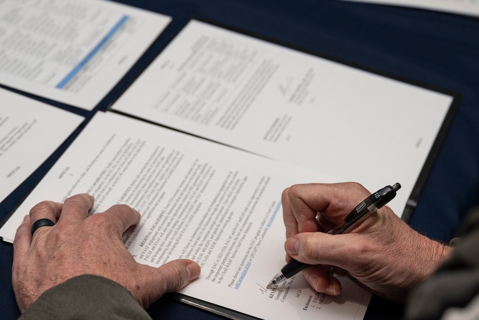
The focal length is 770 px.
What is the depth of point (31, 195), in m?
0.611
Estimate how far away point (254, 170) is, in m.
0.646
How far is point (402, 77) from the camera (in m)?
0.745
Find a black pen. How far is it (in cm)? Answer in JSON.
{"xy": [343, 228], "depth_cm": 56.7}
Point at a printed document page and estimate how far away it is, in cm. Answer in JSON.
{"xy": [290, 108], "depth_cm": 70.2}
